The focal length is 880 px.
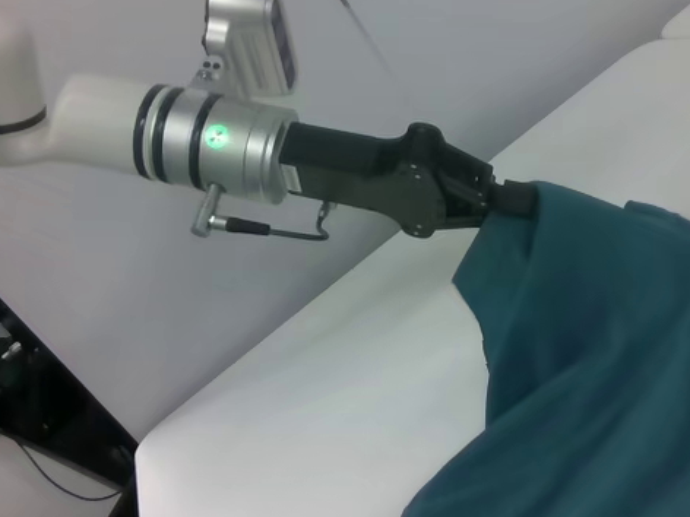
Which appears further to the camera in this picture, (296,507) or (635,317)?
(296,507)

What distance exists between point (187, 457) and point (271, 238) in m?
0.221

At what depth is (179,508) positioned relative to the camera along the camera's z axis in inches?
25.20

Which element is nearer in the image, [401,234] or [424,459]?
[424,459]

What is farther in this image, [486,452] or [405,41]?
[405,41]

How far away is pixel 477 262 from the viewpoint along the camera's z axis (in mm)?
517

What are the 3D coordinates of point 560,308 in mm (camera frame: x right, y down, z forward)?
(115, 27, 473)

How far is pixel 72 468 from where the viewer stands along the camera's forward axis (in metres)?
1.809

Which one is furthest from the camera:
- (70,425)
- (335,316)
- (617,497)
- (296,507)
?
(70,425)

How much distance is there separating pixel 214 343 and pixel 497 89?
1.199 ft

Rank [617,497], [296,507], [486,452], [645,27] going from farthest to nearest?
[645,27] > [296,507] > [486,452] > [617,497]

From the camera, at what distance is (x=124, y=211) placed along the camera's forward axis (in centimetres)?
77.3

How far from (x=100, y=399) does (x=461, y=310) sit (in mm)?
360

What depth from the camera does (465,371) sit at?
0.548 meters

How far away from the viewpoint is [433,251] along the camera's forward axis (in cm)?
72.7

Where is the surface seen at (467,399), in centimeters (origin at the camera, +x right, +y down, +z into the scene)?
(7.2, 8.3, 52.2)

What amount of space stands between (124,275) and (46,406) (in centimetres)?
107.8

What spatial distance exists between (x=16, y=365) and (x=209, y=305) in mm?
912

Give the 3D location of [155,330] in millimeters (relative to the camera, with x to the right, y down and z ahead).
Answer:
(-170, 65, 800)

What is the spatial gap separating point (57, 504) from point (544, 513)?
5.355ft

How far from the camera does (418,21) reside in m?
0.825

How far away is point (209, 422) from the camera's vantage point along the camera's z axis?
2.400 ft

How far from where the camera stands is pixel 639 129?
67.2cm
